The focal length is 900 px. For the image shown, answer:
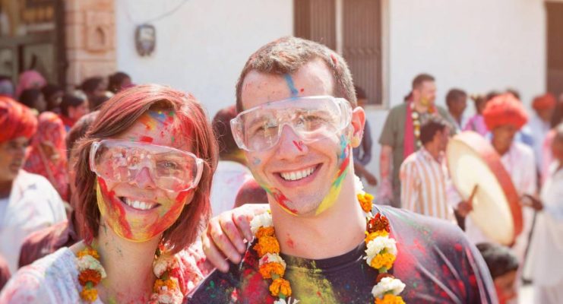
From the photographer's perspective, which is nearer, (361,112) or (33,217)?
(361,112)

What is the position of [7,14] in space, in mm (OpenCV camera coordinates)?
(-3671, -1840, 12055)

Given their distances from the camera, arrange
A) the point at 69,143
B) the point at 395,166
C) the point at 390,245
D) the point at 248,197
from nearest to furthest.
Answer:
the point at 390,245 → the point at 248,197 → the point at 69,143 → the point at 395,166

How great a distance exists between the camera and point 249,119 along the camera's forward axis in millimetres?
2801

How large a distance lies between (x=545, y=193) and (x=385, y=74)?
4.29 meters

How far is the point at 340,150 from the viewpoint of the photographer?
2.82 meters

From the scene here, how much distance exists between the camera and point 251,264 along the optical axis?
2.80 meters

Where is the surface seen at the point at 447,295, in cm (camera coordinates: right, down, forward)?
(49, 43, 267)

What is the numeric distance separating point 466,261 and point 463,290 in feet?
0.32

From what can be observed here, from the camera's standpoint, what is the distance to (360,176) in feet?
29.2

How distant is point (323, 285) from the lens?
8.84 ft

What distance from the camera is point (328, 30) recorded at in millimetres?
10828

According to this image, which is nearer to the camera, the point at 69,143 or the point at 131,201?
the point at 131,201

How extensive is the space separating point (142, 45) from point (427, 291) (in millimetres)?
6643

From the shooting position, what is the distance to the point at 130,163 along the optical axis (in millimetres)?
3021

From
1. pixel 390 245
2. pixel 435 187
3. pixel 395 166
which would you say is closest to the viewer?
pixel 390 245

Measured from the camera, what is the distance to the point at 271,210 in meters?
2.90

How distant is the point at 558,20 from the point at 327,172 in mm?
12554

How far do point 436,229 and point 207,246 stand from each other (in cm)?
74

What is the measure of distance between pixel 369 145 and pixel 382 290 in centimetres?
666

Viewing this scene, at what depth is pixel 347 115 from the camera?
2842 mm

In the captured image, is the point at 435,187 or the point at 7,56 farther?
the point at 7,56

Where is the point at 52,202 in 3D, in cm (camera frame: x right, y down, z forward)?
(-124, 27, 487)
